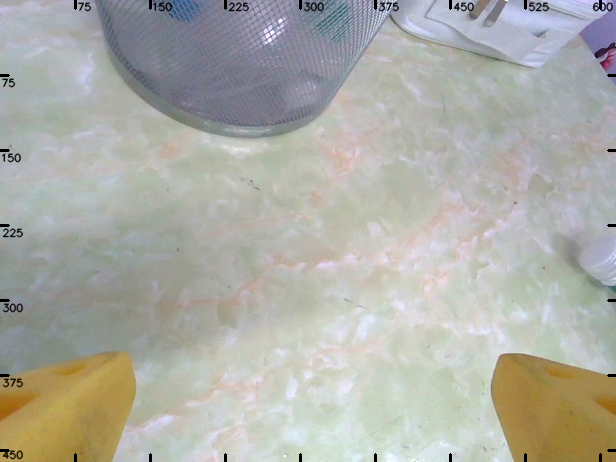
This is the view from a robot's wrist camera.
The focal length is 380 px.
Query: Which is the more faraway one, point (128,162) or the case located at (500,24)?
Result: The case located at (500,24) is further away.
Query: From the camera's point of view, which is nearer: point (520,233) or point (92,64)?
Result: The closer one is point (92,64).
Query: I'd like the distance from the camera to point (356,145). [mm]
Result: Looks like 352 mm.
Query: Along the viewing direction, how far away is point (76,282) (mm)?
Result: Depth: 233 mm.
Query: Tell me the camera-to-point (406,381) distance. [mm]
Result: Its depth is about 278 mm.
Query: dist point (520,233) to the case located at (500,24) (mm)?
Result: They're about 237 mm apart.
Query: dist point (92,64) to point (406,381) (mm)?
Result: That's roughly 344 mm.
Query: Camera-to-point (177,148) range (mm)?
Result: The camera is 291 mm from point (177,148).
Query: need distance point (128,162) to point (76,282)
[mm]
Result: 93 mm
